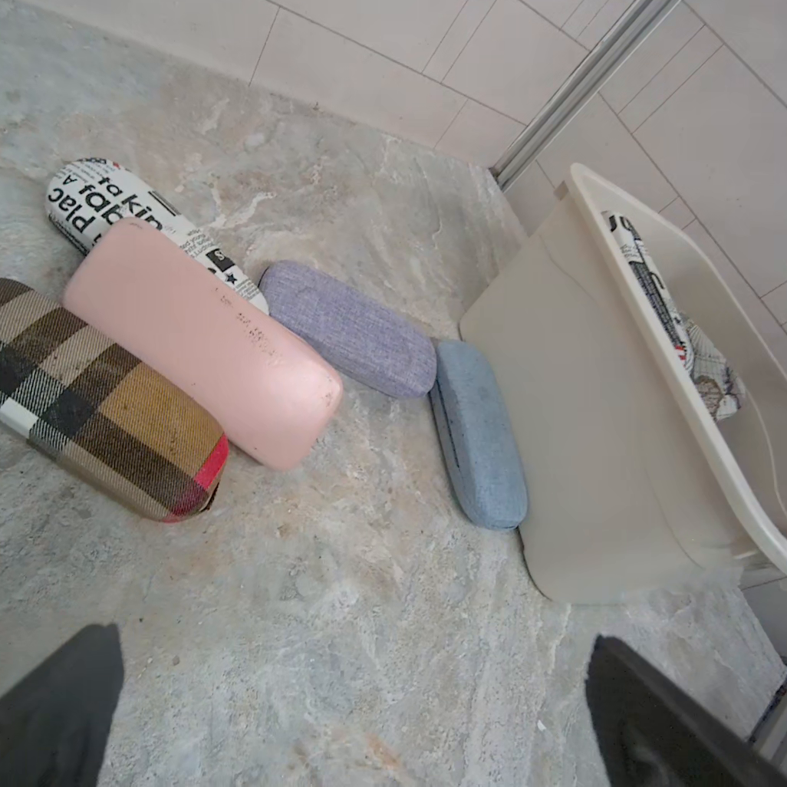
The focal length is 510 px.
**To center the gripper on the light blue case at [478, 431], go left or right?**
right

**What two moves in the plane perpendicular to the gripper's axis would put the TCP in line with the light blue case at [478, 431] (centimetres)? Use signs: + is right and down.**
[9, 15]

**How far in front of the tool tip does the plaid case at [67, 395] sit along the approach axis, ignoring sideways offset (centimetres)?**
15

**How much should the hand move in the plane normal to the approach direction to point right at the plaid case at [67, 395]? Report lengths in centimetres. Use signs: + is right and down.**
[-14, 4]

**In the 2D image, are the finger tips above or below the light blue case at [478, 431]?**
below

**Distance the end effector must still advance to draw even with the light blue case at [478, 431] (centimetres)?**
27

